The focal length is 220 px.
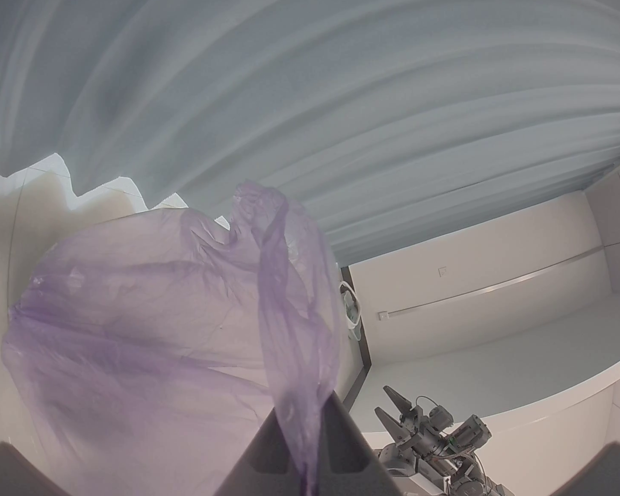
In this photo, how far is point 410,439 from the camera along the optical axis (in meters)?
0.265

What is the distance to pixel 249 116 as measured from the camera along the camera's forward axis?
0.388 m

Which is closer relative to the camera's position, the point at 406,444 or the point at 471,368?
the point at 406,444

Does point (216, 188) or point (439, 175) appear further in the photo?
point (439, 175)

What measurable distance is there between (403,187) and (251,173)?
592 millimetres

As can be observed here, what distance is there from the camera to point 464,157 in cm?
69.9

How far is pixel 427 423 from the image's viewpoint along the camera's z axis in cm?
29.1

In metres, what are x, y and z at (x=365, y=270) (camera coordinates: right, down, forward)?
(0.528, 0.211, 2.052)

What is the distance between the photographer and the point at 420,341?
6.118 ft

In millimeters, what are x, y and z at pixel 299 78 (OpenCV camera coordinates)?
(-16, -303, 346)

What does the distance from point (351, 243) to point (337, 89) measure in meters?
1.109

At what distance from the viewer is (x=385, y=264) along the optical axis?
199.0 cm

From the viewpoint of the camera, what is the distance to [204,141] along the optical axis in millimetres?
415

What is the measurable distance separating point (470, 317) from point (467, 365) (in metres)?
0.446

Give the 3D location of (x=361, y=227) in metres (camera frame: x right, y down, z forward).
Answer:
(0.271, -0.108, 1.146)

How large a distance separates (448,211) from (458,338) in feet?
4.379

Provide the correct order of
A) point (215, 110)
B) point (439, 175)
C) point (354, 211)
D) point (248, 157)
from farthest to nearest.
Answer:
1. point (354, 211)
2. point (439, 175)
3. point (248, 157)
4. point (215, 110)

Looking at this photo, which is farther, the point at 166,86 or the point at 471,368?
the point at 471,368

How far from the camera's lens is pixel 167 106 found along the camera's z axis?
12.97 inches

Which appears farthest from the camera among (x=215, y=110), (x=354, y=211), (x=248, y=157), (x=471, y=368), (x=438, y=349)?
(x=438, y=349)

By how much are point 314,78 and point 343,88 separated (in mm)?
55

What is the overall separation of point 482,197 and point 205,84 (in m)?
1.318

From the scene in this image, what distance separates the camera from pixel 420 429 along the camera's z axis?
277 mm
